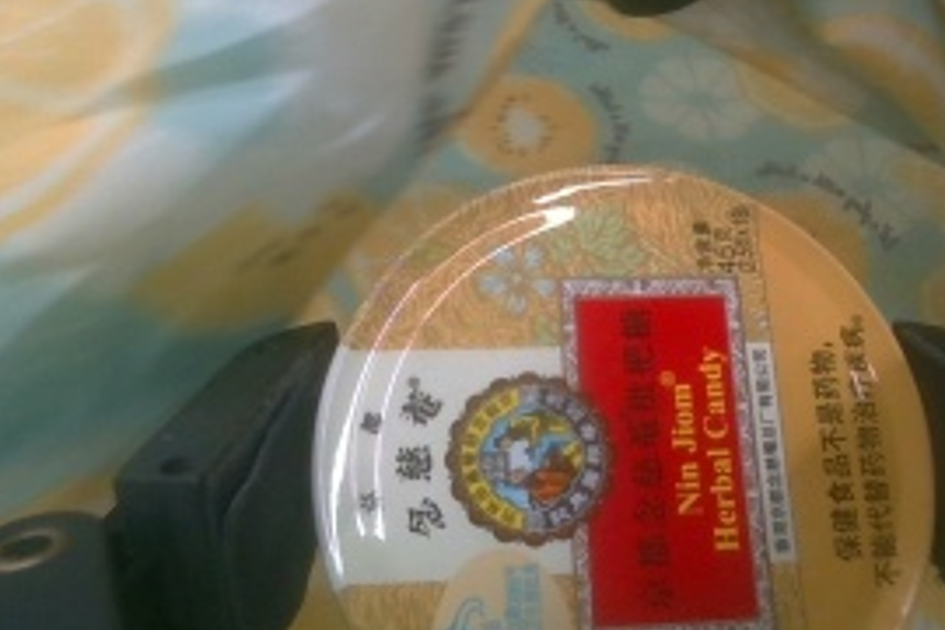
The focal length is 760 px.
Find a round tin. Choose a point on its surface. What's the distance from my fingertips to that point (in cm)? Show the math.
Where the fingertips would meet: pixel (604, 372), depth: about 11.4 cm
Round tin: pixel (624, 456), depth: about 7.3 cm
Ahead = object depth - fingertip depth = 7.3 - 11.4 = -4.1 cm
Right of the fingertips: about -0.1 cm
Down from the fingertips: about 0.5 cm
Distance = sqrt(ahead^2 + right^2 + down^2) = sqrt((-4.1)^2 + (-0.1)^2 + 0.5^2) = 4.1 cm
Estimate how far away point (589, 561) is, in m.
0.070
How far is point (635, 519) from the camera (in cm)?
7.1
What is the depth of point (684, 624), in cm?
6.9
